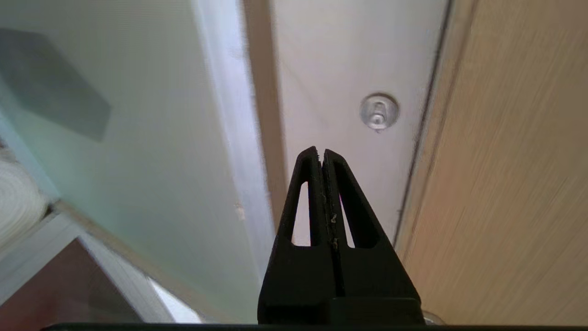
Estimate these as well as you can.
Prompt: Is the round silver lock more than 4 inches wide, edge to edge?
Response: no

